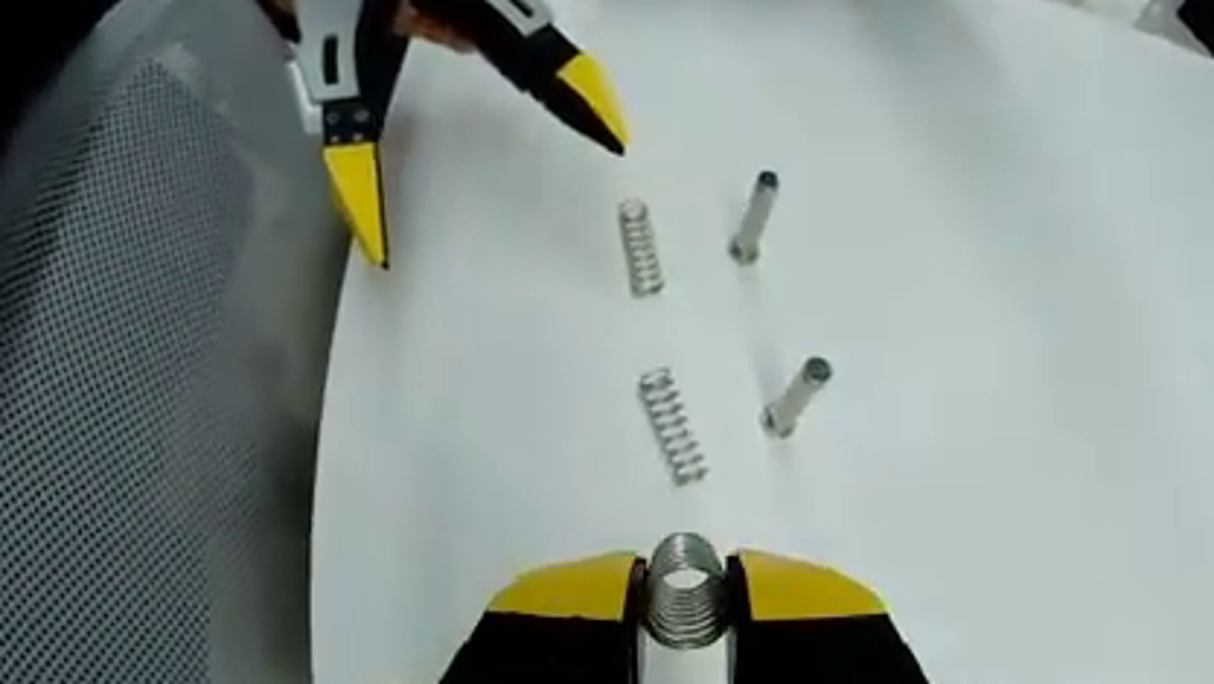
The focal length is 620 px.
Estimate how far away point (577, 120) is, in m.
0.271
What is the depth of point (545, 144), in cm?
35.8
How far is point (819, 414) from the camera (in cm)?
28.1
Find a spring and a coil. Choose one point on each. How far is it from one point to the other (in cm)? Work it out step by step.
Spring: pixel (688, 618), depth ~ 10.7 cm
Coil: pixel (662, 403), depth ~ 27.5 cm
Offset across the image ~ 1.3 cm
Depth offset = 27.5 - 10.7 = 16.8 cm
Straight-line distance = sqrt(offset across the image**2 + depth offset**2) = sqrt(1.3**2 + 16.8**2) = 16.9 cm
